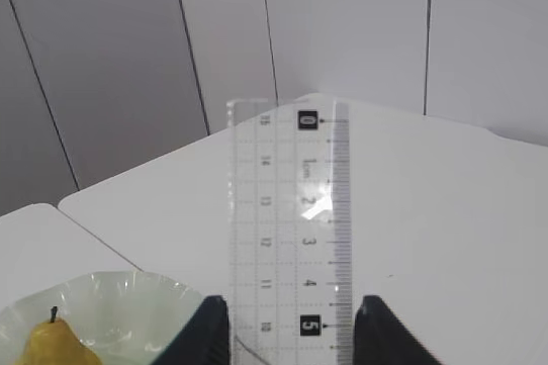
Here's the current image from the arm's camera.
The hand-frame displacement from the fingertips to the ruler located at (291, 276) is 0.1 cm to the right, 0.7 cm up and 0.5 cm forward.
